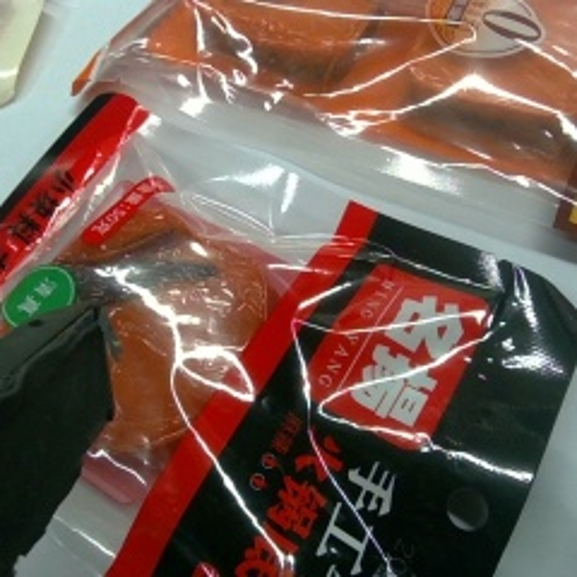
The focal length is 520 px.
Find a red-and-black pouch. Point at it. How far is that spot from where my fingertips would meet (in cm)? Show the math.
Where the fingertips would meet: pixel (360, 318), depth ~ 11.2 cm
Red-and-black pouch: pixel (352, 467), depth ~ 10.8 cm
Forward = object depth - fingertip depth = 10.8 - 11.2 = -0.4 cm
Right of the fingertips ~ -0.2 cm
Down from the fingertips ~ 3.1 cm
Distance = sqrt(forward**2 + right**2 + down**2) = sqrt((-0.4)**2 + (-0.2)**2 + 3.1**2) = 3.1 cm
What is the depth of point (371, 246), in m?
0.136
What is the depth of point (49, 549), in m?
0.120
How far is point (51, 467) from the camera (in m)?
0.070
